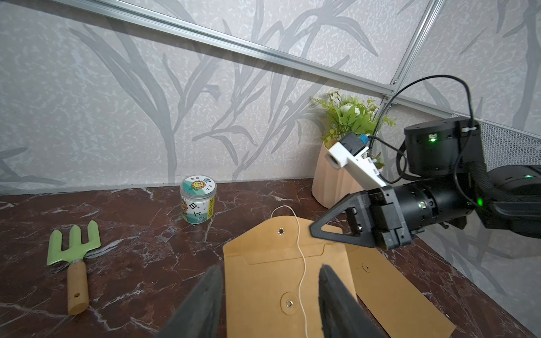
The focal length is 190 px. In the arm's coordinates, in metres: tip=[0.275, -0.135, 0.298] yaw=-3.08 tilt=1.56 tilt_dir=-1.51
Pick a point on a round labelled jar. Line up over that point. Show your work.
Round labelled jar: pixel (198, 187)
Going straight down, the gripper lands: below the picture
Gap right in the picture ≈ -0.129 m
Gap up in the picture ≈ 0.323 m
Picture right, in the arm's axes = (cos(yaw), sin(yaw)) = (cos(-3.08), sin(-3.08)) = (-0.998, -0.062)
Picture up, in the arm's axes = (-sin(yaw), cos(yaw)) = (0.062, -0.998)
Move = gap right × picture right + gap up × picture up = -0.129 × (-0.998, -0.062) + 0.323 × (0.062, -0.998) = (0.149, -0.314) m
New position = tip + move = (0.275, -0.135) + (0.149, -0.314) = (0.424, -0.449) m
Distance to move = √(0.149² + (-0.314)²) = 0.348 m
Lined up to begin with (within 0.02 m)? 0.348 ≥ 0.02, so no
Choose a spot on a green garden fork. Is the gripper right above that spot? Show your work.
Green garden fork: pixel (72, 255)
Going straight down, the gripper lands: below the picture
Gap right in the picture ≈ -0.299 m
Gap up in the picture ≈ 0.173 m
Picture right, in the arm's axes = (cos(yaw), sin(yaw)) = (cos(-3.08), sin(-3.08)) = (-0.998, -0.062)
Picture up, in the arm's axes = (-sin(yaw), cos(yaw)) = (0.062, -0.998)
Move = gap right × picture right + gap up × picture up = -0.299 × (-0.998, -0.062) + 0.173 × (0.062, -0.998) = (0.309, -0.154) m
New position = tip + move = (0.275, -0.135) + (0.309, -0.154) = (0.584, -0.289) m
Distance to move = √(0.309² + (-0.154)²) = 0.345 m
Lined up (within 0.02 m)? 0.345 ≥ 0.02, so no
